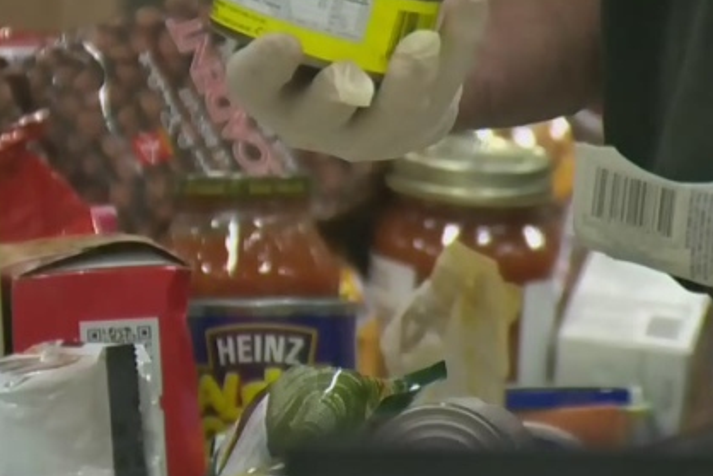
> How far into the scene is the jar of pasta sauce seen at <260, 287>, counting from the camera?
The estimated depth of the jar of pasta sauce seen at <260, 287> from the camera is 150cm.
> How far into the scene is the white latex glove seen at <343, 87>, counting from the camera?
The estimated depth of the white latex glove seen at <343, 87> from the camera is 127cm.
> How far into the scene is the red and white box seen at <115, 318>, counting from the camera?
The estimated depth of the red and white box seen at <115, 318> from the camera is 135cm.
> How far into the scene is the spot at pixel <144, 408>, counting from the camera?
The estimated depth of the spot at pixel <144, 408> from the camera is 132cm.
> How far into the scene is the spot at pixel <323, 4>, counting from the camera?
The estimated depth of the spot at pixel <323, 4> from the camera is 127cm.
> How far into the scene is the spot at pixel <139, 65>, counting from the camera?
The estimated depth of the spot at pixel <139, 65> from the camera is 163cm.
